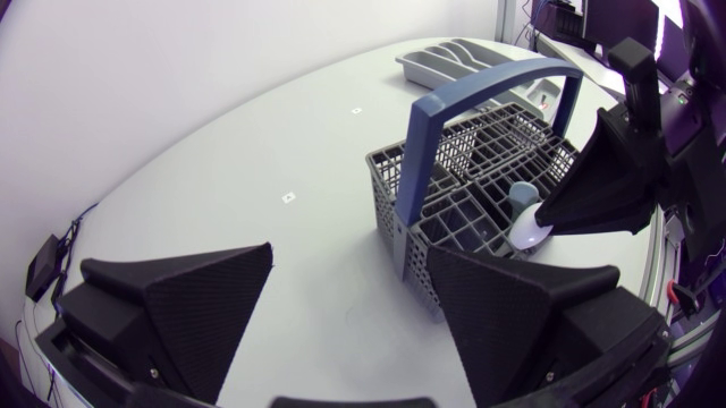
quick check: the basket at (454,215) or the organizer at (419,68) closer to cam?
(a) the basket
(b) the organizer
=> (a)
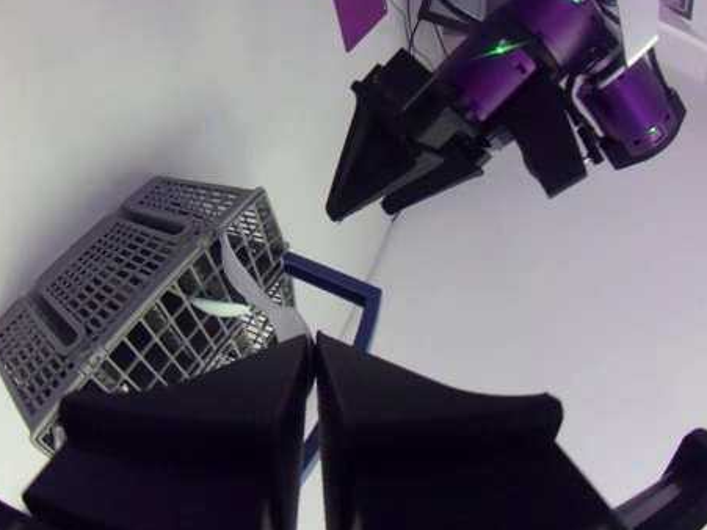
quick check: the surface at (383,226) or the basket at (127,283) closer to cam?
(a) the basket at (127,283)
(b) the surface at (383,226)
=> (a)
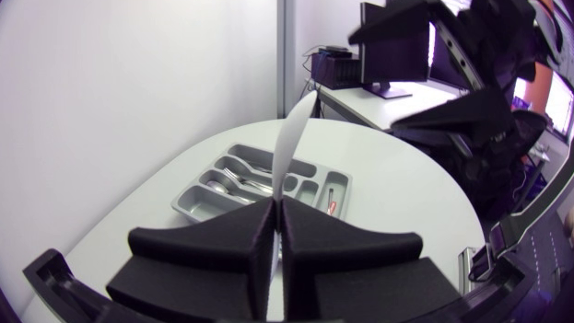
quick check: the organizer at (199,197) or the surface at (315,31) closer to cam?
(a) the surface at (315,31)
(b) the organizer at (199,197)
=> (b)
